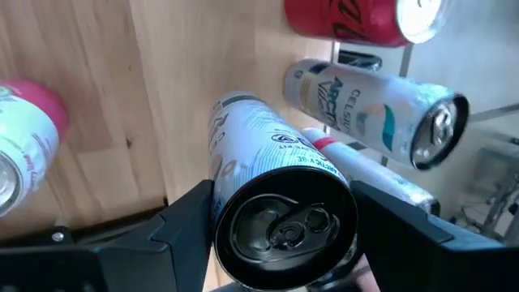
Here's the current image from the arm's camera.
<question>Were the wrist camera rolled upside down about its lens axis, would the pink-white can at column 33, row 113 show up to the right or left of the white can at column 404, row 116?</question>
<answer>right</answer>
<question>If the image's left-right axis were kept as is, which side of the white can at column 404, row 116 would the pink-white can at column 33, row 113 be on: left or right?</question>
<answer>left</answer>
